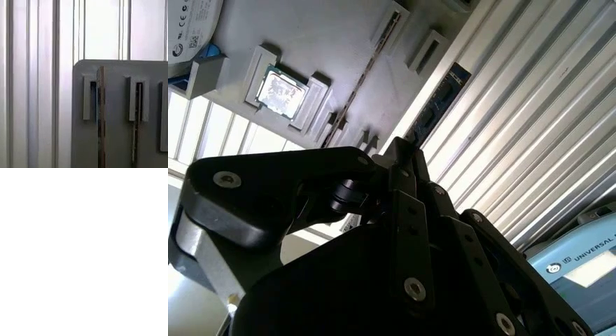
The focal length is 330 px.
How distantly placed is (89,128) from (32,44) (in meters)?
0.087

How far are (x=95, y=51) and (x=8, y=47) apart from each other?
7.5 cm

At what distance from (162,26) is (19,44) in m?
0.124

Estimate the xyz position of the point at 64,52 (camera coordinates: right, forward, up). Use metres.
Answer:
(-0.017, 0.283, 0.027)

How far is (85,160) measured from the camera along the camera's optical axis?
0.274 m

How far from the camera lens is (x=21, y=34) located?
283 mm

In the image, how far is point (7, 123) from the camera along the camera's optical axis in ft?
0.916

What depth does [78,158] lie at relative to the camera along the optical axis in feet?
0.901

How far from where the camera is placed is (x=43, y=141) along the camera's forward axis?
279 millimetres

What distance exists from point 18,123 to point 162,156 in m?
0.127

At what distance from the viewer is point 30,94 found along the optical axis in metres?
0.281

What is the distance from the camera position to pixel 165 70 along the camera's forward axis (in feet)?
0.915

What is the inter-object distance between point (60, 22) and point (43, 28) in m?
0.016

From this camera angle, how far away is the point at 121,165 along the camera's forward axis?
27.4cm

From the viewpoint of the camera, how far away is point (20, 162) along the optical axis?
27.8 cm

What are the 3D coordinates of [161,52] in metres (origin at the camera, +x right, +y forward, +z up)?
(0.067, 0.285, 0.027)

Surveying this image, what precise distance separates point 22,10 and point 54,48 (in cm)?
4.2

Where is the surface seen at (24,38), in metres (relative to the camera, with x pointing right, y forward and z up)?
(-0.051, 0.283, 0.039)
